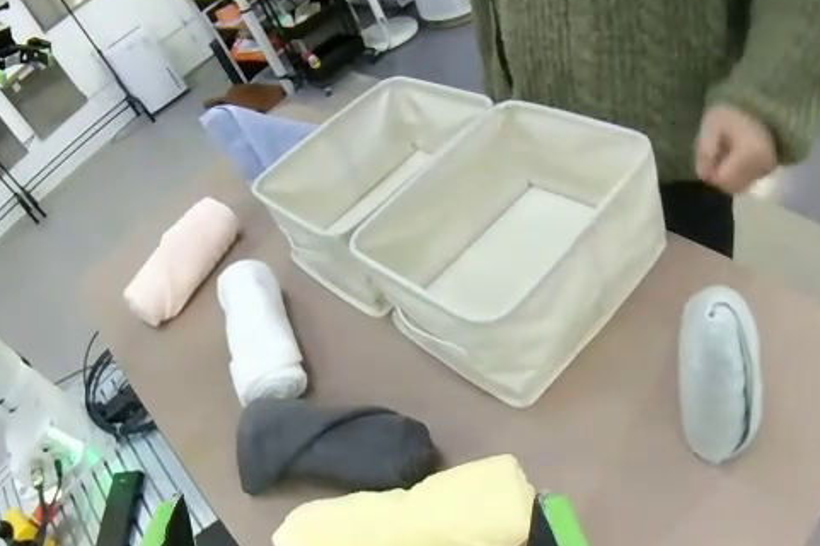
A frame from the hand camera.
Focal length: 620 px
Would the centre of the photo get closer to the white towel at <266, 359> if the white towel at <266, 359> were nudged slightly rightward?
yes
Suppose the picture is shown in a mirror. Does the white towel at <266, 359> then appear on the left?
no
